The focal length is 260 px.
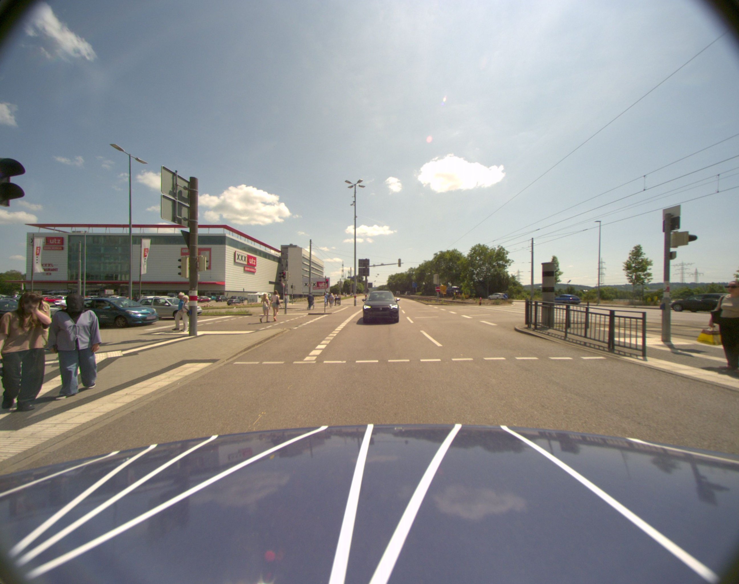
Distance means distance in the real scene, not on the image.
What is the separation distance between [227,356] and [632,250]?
49086mm

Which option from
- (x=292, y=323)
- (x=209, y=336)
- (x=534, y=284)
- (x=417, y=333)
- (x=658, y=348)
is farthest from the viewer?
(x=534, y=284)

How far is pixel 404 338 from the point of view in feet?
28.9

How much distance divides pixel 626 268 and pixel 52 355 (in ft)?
163

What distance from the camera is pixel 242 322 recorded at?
15384 mm

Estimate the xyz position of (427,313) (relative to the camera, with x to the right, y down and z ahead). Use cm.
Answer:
(391, 128, 1797)

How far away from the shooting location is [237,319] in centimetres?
1693

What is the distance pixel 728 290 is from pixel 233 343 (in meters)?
11.5

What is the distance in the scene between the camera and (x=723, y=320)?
15.0 ft

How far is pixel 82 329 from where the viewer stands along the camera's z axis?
168 inches

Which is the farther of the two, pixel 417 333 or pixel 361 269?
pixel 361 269

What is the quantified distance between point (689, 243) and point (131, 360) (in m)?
15.4

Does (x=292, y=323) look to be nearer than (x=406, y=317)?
Yes

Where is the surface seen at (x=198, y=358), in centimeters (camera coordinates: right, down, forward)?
(-454, 167, 681)

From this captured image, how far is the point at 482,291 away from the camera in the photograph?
67.7 m

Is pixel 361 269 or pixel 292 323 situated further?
pixel 361 269

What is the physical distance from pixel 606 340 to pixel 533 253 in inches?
2013

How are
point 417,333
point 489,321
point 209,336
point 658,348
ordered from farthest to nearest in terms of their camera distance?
point 489,321 > point 209,336 > point 417,333 > point 658,348

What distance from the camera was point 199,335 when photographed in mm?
10965

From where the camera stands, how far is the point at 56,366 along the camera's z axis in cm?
401

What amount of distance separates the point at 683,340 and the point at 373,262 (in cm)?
3029

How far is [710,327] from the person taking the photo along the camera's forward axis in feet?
15.7

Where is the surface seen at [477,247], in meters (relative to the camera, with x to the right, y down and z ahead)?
(28.82, -12.59, 69.85)
